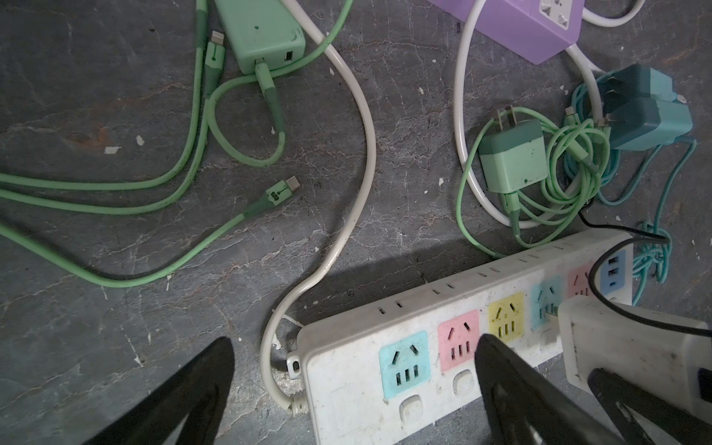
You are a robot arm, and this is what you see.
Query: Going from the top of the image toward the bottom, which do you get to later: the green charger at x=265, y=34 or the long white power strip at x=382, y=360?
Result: the long white power strip
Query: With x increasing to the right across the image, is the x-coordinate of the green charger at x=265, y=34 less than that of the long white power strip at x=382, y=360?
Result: yes
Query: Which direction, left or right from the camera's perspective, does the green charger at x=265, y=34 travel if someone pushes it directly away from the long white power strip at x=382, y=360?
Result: left
